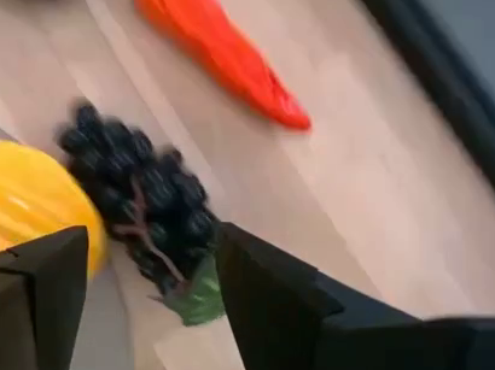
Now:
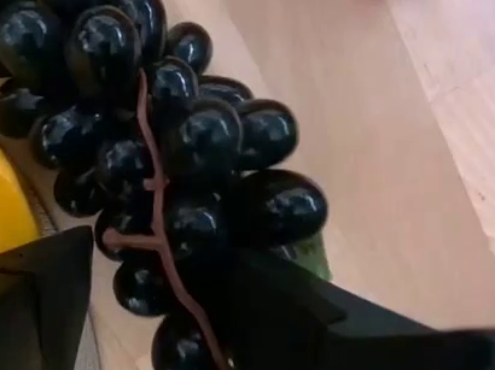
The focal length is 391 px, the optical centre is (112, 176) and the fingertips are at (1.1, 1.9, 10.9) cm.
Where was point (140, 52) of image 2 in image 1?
[139, 162]
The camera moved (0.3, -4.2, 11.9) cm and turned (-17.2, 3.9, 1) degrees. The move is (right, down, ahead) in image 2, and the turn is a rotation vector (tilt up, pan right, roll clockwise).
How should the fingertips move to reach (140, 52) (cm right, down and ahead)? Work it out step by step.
In image 1: (139, 162)
Lens distortion: too large to triangulate
Depth by eye ≈ 8.9 cm
Right of the camera = (x − centre x) × depth ÷ focal length = (140 − 112) × 8.9 ÷ 391 = 0.6 cm
Down from the camera = (y − centre y) × depth ÷ focal length = (52 − 176) × 8.9 ÷ 391 = -2.8 cm
From the fingertips = (right, down, depth) − fingertips = (0.6, -2.8, 8.9) − (1.1, 1.9, 10.9) = (-0.5, -4.7, -2.0) cm
Between the fingers? no
